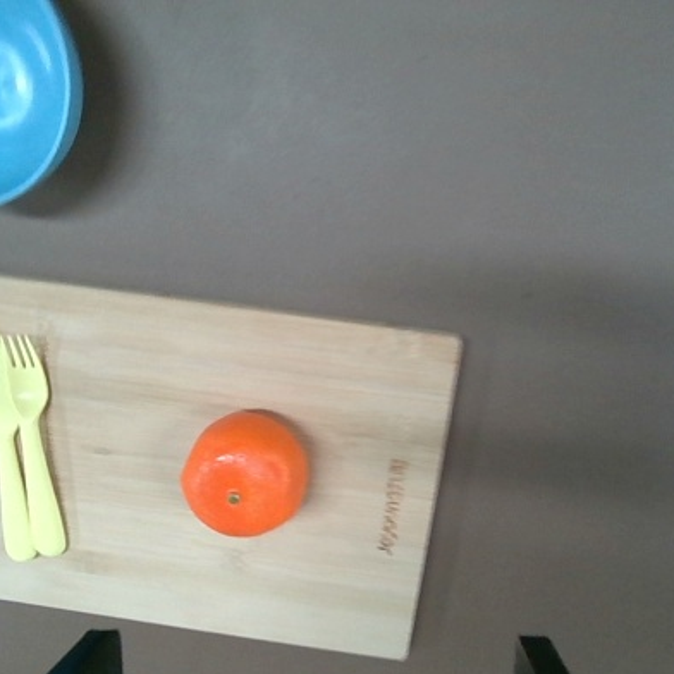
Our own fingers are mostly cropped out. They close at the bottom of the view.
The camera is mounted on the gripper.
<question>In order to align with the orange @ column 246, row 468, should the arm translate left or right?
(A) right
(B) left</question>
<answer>(B)</answer>
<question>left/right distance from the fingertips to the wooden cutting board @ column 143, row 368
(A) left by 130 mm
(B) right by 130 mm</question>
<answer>(A)</answer>
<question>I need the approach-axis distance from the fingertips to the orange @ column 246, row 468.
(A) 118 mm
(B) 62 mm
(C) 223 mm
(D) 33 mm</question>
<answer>(C)</answer>
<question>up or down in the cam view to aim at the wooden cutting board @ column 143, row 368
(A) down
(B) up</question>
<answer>(B)</answer>
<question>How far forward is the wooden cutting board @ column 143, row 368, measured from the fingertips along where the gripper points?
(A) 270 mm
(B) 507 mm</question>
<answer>(A)</answer>
